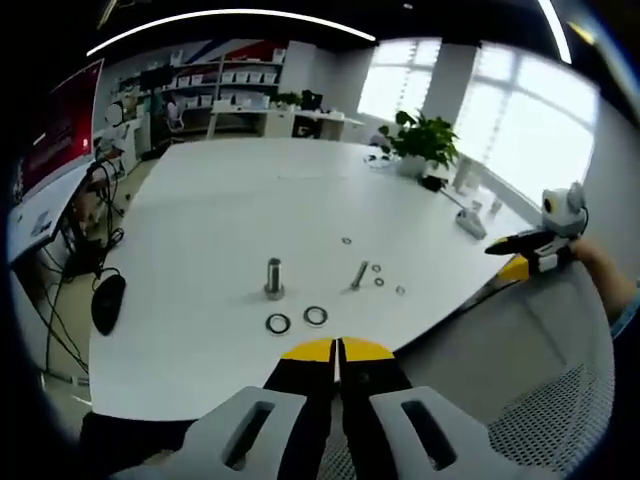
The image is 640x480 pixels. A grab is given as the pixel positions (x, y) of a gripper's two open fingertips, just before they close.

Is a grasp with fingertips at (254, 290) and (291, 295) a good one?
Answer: No

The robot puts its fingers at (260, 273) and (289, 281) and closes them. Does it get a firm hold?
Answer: Yes

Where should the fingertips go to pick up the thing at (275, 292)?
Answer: [[256, 275], [291, 278]]

